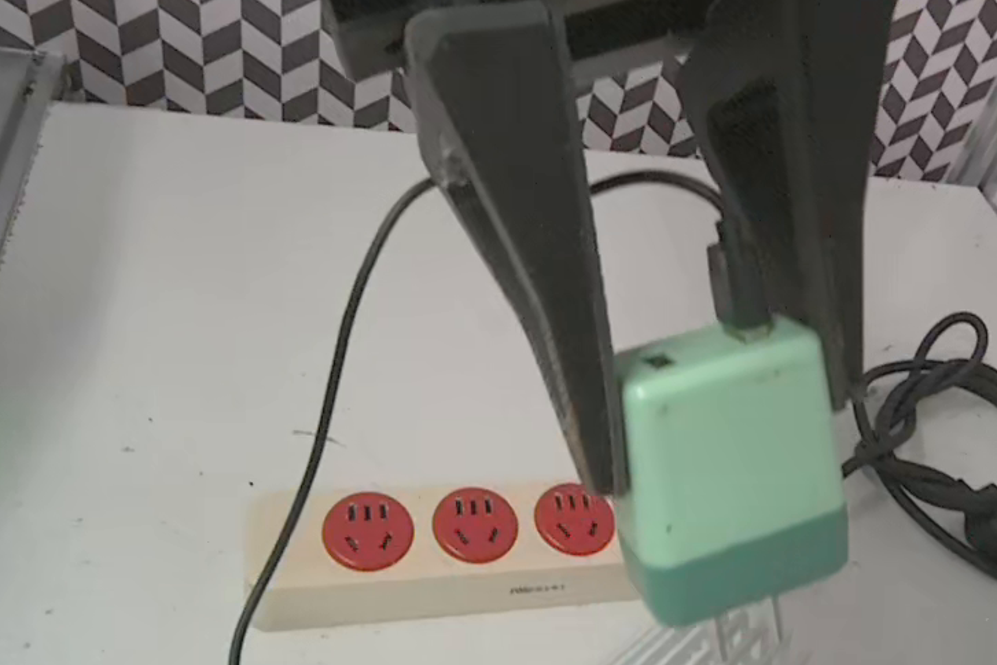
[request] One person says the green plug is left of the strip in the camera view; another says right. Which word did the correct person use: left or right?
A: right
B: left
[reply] A
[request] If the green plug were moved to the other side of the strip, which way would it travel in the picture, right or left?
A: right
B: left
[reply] B
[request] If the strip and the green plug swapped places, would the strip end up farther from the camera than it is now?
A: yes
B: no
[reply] B
